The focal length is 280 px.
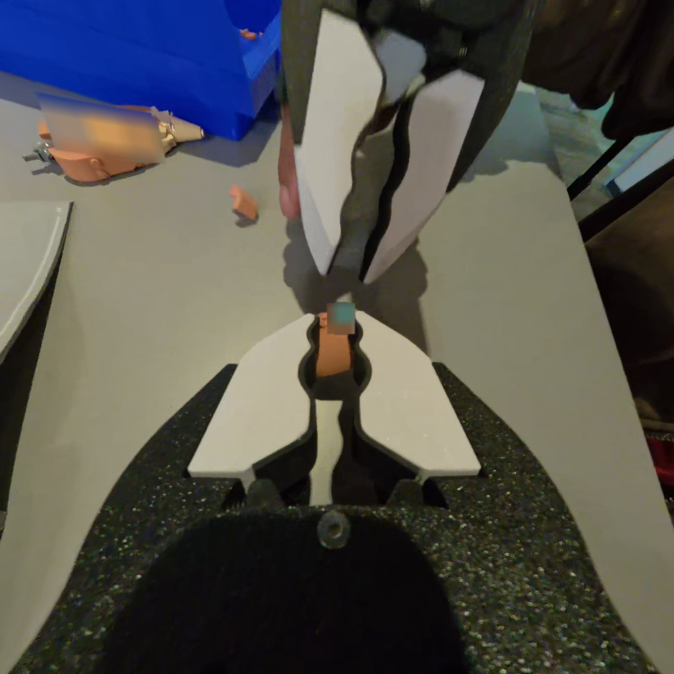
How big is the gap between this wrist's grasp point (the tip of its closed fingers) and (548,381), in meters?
0.151

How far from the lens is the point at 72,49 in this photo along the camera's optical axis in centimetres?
19.8

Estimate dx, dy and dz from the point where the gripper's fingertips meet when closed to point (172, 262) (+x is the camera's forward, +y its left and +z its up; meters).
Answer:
(0.036, 0.104, 0.039)

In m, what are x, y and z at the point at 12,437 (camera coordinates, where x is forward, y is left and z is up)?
(0.129, 0.148, -0.046)

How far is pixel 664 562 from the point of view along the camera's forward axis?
14.9 centimetres

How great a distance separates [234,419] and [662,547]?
235 mm

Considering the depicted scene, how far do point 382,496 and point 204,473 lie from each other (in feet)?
0.352

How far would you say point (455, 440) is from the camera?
2.74 inches

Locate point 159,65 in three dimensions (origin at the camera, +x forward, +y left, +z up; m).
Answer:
(0.194, 0.122, 0.186)

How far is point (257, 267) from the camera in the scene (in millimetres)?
189

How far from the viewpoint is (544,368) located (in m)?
0.189

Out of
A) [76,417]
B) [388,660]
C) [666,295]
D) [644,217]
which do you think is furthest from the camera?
[644,217]

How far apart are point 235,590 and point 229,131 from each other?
28.7 centimetres

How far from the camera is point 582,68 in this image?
228 mm

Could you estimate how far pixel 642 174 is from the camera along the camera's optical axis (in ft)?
4.991

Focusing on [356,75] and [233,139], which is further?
[233,139]

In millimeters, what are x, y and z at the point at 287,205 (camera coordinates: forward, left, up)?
(142, 25, 66)

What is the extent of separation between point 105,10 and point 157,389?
232 millimetres

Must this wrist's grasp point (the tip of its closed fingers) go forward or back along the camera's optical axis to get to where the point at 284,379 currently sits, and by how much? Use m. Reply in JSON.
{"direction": "back", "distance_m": 0.056}

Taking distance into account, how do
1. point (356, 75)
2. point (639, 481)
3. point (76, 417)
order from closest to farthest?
1. point (356, 75)
2. point (76, 417)
3. point (639, 481)

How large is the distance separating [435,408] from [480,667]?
49mm

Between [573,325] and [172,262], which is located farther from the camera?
[573,325]

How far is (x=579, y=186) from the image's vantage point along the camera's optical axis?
746 mm

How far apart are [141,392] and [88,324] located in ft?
0.169

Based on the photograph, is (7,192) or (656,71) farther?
(656,71)

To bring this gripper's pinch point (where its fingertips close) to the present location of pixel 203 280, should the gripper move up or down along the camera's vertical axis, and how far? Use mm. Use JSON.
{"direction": "up", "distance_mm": 26}

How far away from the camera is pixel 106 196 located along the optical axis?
19.4 cm
